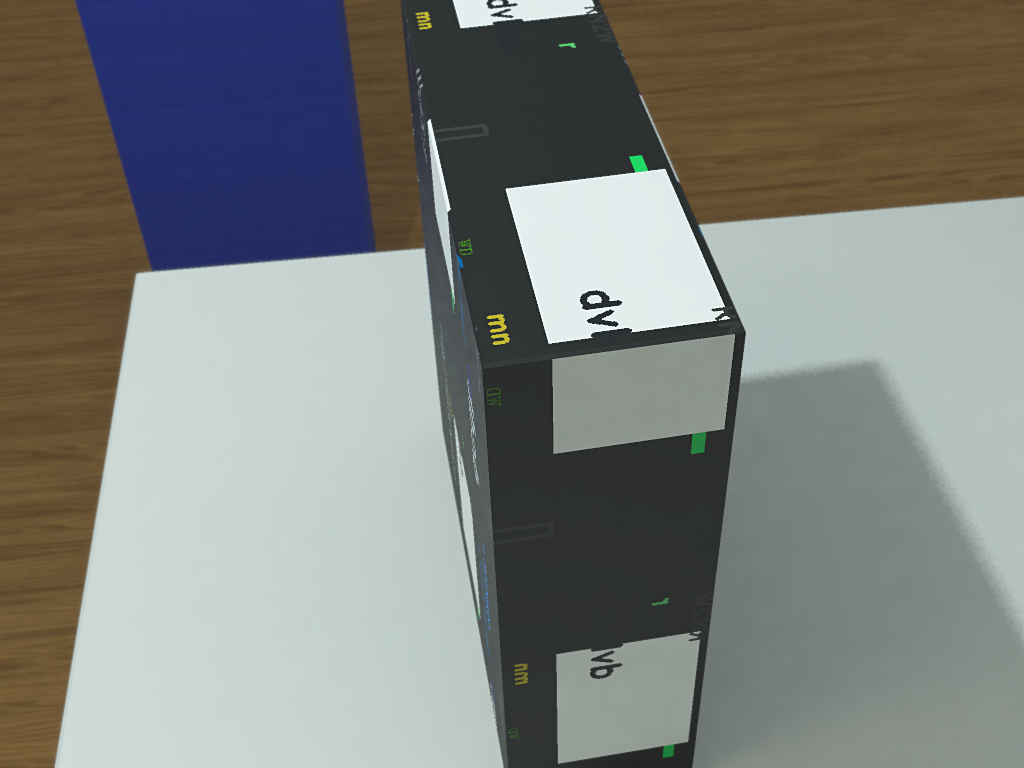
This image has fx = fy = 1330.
Which is the more faraway one, the spot at pixel column 889, row 376 or the spot at pixel column 540, row 665?
A. the spot at pixel column 540, row 665 B. the spot at pixel column 889, row 376
Answer: B
Need the closer of the spot at pixel column 557, row 83 and the spot at pixel column 362, row 380 to the camera.
A. the spot at pixel column 362, row 380 B. the spot at pixel column 557, row 83
Answer: B
How far from the camera would you say the spot at pixel column 810, row 728 is?
A. 135.4 centimeters B. 43.2 centimeters C. 239.8 centimeters D. 76.5 centimeters
Answer: B
is the spot at pixel column 572, row 719 behind the spot at pixel column 99, row 299 depth-wise
A. No B. Yes
Answer: A
Could you tell me how far apart the spot at pixel column 99, row 299 and the spot at pixel column 810, row 728 really are?
A. 256.9 centimeters B. 171.3 centimeters C. 76.2 centimeters D. 114.2 centimeters
Answer: B
